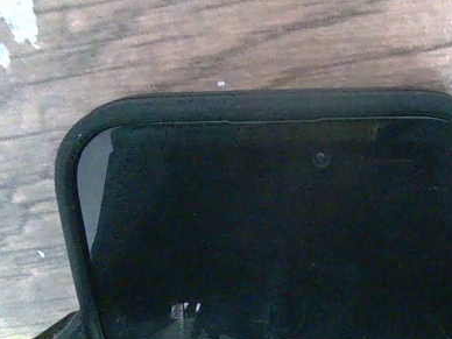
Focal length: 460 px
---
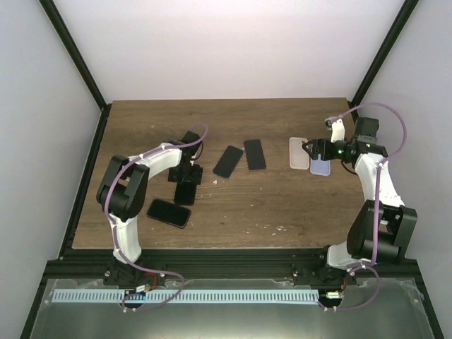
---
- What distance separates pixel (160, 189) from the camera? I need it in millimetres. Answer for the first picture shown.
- Roughly 82 mm from the viewpoint.
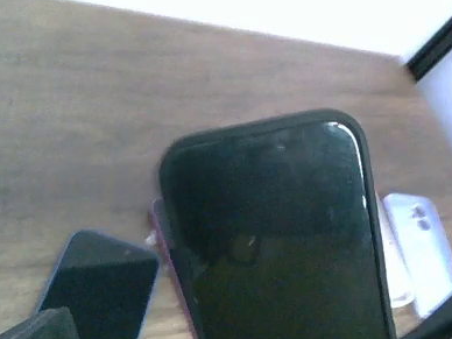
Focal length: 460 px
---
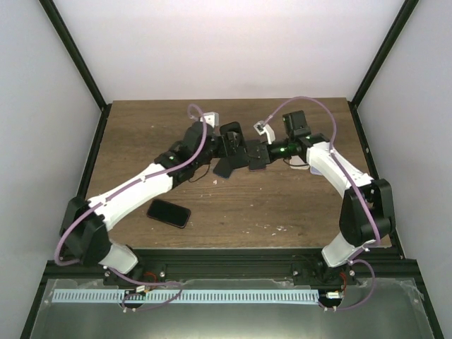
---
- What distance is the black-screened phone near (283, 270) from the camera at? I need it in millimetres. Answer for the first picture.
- The black-screened phone near (283, 270) sits about 82 mm away.
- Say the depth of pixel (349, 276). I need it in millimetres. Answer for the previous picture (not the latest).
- Somewhere near 164 mm.
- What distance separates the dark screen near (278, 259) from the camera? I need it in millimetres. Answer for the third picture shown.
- I'd estimate 164 mm.
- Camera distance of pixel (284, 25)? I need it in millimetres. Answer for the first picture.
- Depth: 79 mm.
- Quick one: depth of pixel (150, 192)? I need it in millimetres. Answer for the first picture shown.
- The depth is 83 mm.
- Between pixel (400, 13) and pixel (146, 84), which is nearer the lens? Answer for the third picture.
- Pretty sure it's pixel (146, 84).
